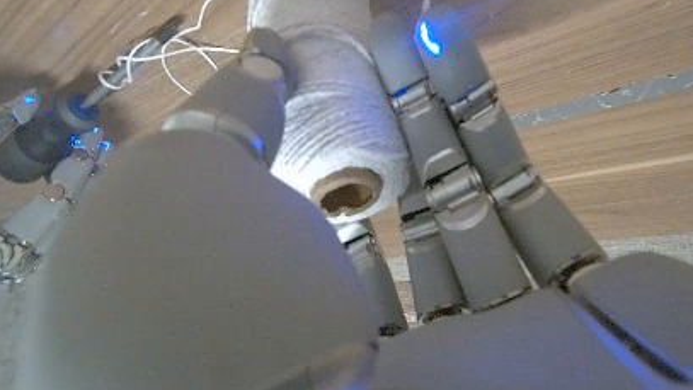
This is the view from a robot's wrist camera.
Guess how far the spot at (x=620, y=31) is from the lens.
[A] 20.6 cm [B] 31.0 cm [C] 13.7 cm
Answer: A
Guess how far the spot at (x=205, y=2) is from the lens.
[A] 15.2 cm [B] 23.5 cm
Answer: B
Guess how far the spot at (x=688, y=205) is from the lens.
[A] 63.5 cm [B] 19.4 cm [C] 115.1 cm [D] 35.1 cm
Answer: D
Guess how far the spot at (x=29, y=128) is from the lens.
[A] 31.0 cm [B] 142.9 cm [C] 306.8 cm [D] 66.5 cm
Answer: A
